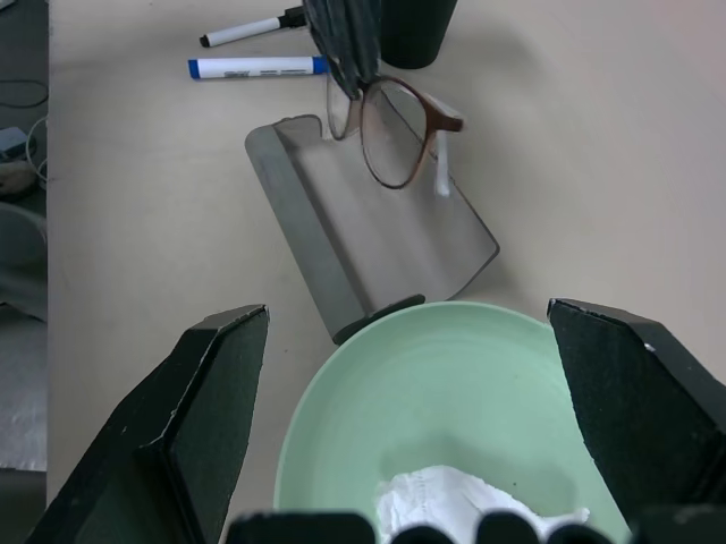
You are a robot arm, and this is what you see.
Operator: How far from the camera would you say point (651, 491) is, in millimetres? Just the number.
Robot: 69
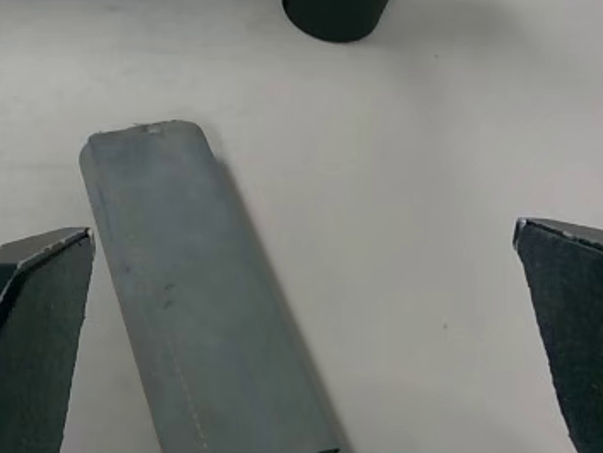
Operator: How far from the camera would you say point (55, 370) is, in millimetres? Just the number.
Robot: 86
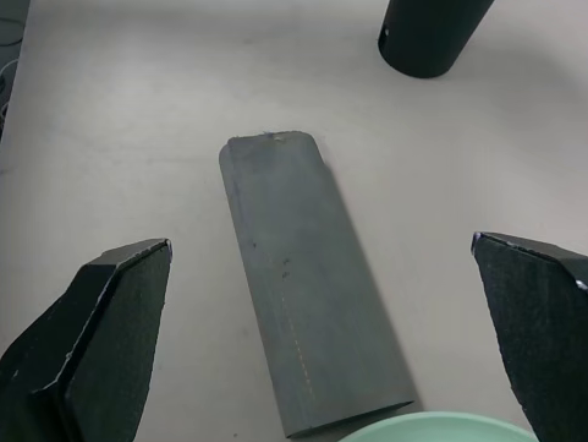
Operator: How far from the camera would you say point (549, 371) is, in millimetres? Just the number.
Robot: 80
